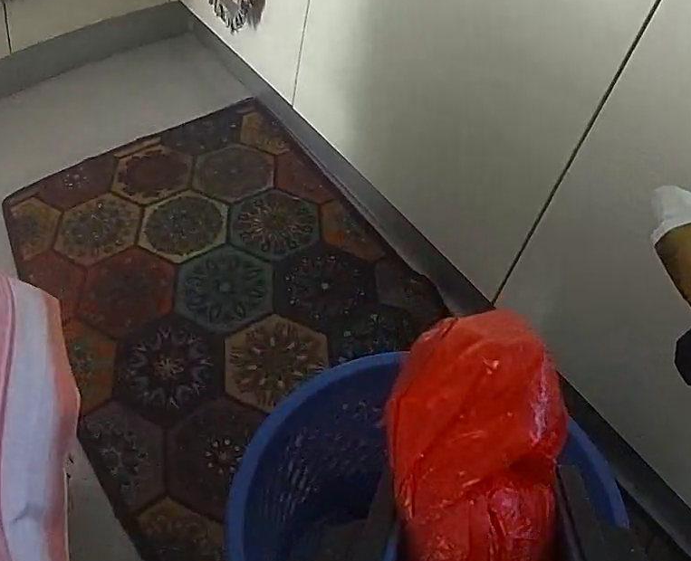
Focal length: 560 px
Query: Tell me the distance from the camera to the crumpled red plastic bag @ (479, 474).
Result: 3.8 in
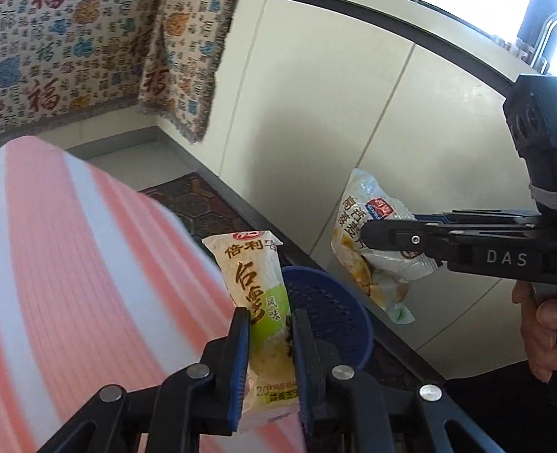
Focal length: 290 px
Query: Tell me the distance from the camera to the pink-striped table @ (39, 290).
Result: 6.6 in
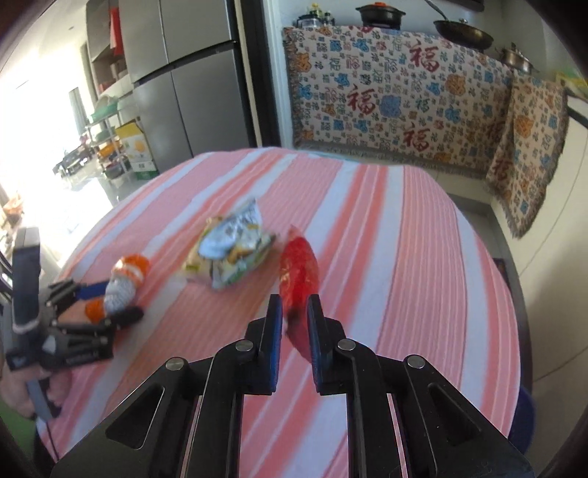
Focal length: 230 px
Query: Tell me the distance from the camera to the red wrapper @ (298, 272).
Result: 5.8 in
